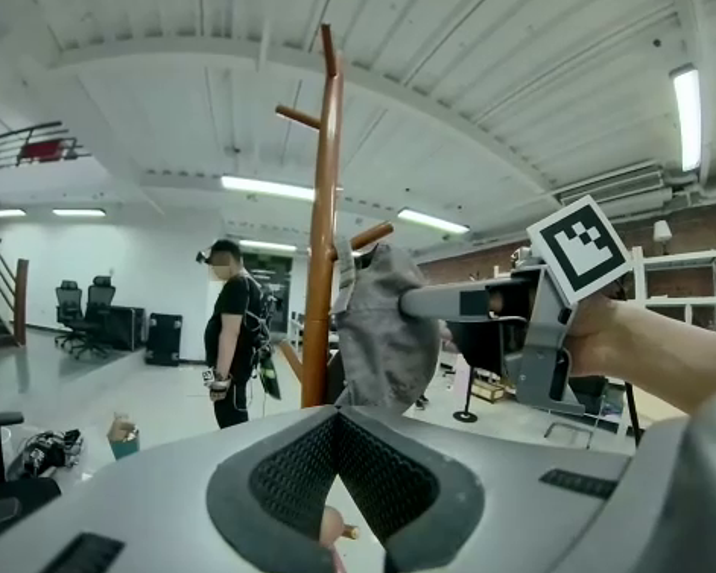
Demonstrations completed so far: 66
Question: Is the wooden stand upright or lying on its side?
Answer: The wooden stand is upright.

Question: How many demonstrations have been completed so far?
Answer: 66 demonstrations

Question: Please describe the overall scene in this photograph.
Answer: The photograph shows a spacious indoor room with a white ceiling, strip lights and pale walls, seen through a wide-angle lens. A brown wooden stand with pegs rises near the centre, beside a grey fabric item and a hand-held device bearing a black and white square marker. A person in black clothing stands to the left, with office chairs and dark cases in the background.

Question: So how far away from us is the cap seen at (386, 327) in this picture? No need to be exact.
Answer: about 212 mm

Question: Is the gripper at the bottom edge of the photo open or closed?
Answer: The gripper is partly open, with a gap between its dark textured fingers.

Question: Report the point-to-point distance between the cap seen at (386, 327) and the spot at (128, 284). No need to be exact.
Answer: about 4764 mm

